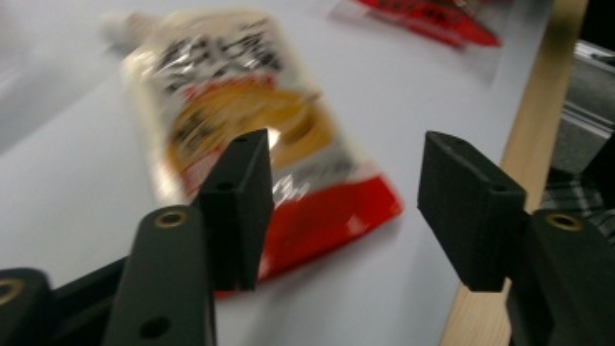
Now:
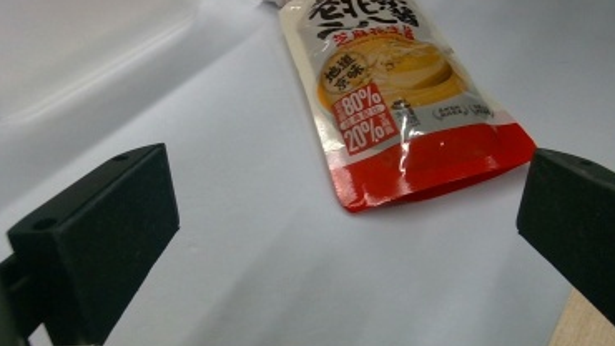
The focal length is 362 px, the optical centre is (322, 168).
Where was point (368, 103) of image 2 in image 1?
hidden
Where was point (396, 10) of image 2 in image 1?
[258, 54]
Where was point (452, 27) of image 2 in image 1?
[322, 67]
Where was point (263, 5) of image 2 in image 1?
[110, 51]
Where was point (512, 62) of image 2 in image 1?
[381, 102]
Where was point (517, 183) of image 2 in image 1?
[386, 237]
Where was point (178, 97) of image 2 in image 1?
out of view
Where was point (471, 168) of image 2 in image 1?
[330, 236]
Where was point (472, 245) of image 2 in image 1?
[339, 317]
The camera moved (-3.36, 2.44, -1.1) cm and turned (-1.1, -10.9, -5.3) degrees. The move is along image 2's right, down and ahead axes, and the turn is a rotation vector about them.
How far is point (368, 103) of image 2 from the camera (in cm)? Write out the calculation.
Same point in image 1: hidden, so can't triangulate
Depth: about 16.1 cm
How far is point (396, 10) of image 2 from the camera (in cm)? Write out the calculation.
Same point in image 1: (258, 54)
Lens distortion: small
With the camera's turn undone = (258, 54) rotated by (1.1, 10.9, 5.3) degrees = (338, 46)
Disparity in x = 338 - 396 = -58 px
Pixels from centre = 338 - 322 = 16 px
Depth = (focal length * move right - pixels from centre * move ahead) / disparity = (362 * (-3.36) - 16 * (-1.1)) / (-58) = (-1216.32 - (-17.6)) / (-58) = -1198.72 / (-58) = 20.7 cm
